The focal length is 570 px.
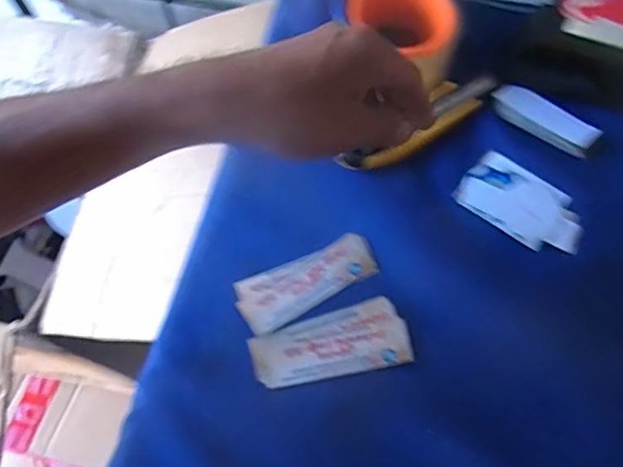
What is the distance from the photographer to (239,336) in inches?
16.24

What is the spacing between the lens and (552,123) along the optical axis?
1.474 feet

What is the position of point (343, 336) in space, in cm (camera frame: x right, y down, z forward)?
(2.2, 7.2, 39.9)

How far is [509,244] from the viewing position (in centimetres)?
42.0

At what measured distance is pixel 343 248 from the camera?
42.5 cm

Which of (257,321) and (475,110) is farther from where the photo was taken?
(475,110)

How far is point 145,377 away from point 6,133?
0.620 ft

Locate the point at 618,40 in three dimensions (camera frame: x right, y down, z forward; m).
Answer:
(0.239, -0.151, 0.431)

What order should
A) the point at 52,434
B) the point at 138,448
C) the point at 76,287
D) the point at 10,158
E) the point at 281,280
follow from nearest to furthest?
the point at 10,158 < the point at 138,448 < the point at 281,280 < the point at 76,287 < the point at 52,434

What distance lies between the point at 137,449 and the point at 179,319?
9.0 centimetres

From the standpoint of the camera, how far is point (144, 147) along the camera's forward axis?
309 mm

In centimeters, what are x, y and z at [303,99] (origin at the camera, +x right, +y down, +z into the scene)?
(-0.4, -6.8, 28.9)

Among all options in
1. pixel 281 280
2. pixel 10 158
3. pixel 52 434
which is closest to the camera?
pixel 10 158

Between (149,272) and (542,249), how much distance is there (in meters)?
0.336

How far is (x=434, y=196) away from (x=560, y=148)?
0.355 ft

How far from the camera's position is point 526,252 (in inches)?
16.40

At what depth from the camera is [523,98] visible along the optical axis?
0.460 meters

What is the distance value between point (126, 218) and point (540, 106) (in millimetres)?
379

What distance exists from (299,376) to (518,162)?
239mm

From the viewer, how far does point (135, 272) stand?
524 millimetres

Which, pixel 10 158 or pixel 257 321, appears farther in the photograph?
pixel 257 321

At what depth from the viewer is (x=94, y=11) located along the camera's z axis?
0.755 meters

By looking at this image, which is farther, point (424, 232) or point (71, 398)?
point (71, 398)
